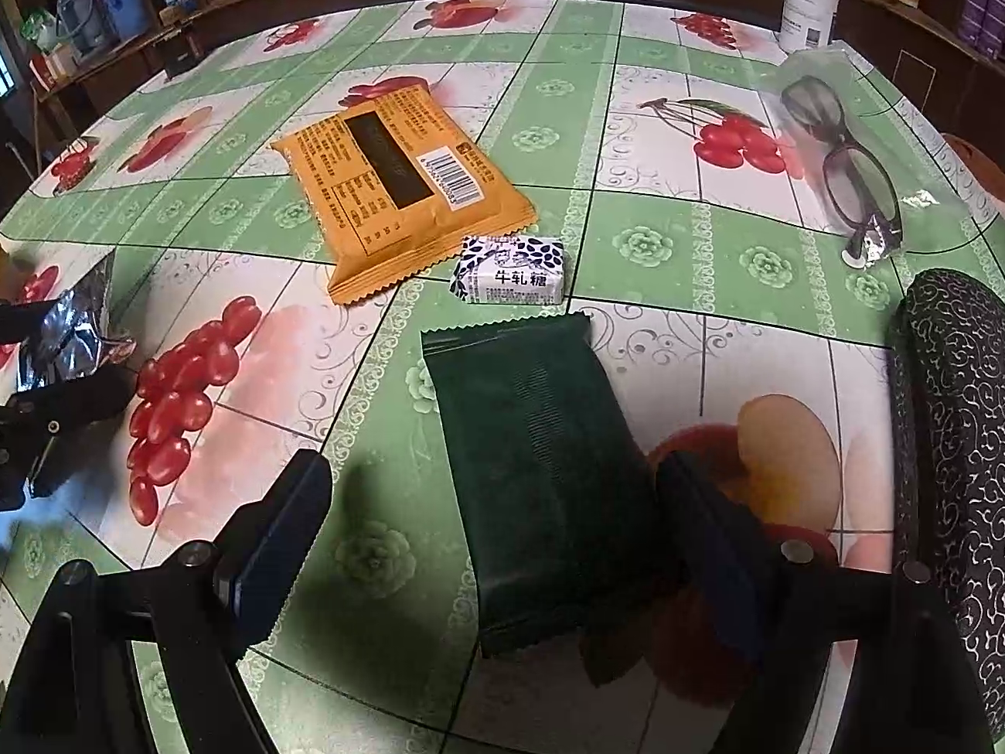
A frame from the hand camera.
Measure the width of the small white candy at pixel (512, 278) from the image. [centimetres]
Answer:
Around 2.2 cm, I'd say.
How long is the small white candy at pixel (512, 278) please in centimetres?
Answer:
Roughly 3.5 cm.
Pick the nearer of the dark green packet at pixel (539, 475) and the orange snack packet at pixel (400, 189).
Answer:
Looks like the dark green packet.
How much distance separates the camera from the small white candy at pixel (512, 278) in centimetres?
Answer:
It's roughly 14.9 cm from the lens.
